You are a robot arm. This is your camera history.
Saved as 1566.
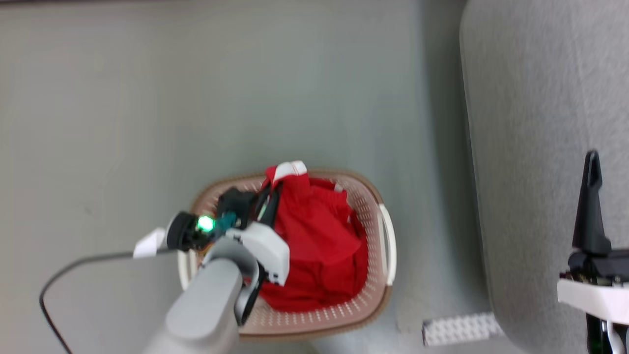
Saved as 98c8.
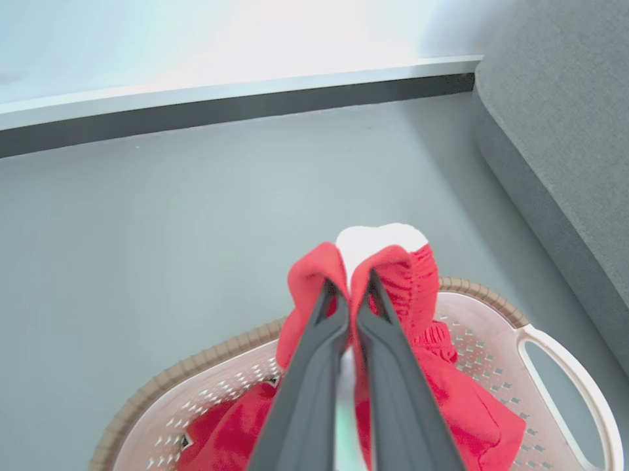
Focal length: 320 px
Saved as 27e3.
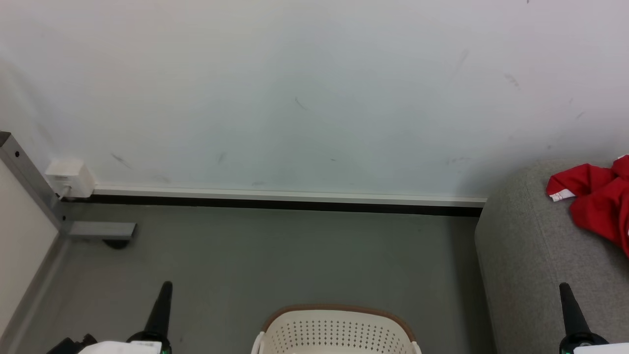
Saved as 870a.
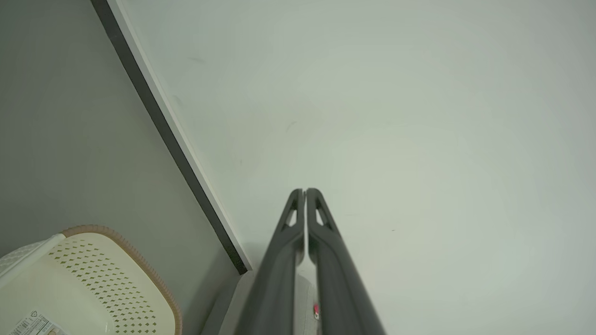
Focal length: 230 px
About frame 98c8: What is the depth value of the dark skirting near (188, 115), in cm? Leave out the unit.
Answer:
46.1
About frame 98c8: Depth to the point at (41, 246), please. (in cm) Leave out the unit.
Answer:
36.9
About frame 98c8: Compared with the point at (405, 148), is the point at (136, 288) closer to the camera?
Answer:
yes
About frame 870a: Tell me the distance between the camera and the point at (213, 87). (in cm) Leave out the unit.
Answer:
58.4
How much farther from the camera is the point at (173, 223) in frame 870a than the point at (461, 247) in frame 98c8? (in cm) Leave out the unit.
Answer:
21.2
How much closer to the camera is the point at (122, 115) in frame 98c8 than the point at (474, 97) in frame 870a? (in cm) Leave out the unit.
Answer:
8.7
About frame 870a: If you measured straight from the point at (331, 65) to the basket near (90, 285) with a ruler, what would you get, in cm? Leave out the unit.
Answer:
64.6
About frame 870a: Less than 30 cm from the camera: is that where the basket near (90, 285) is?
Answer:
no
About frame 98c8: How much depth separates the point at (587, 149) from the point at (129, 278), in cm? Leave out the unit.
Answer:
6.9
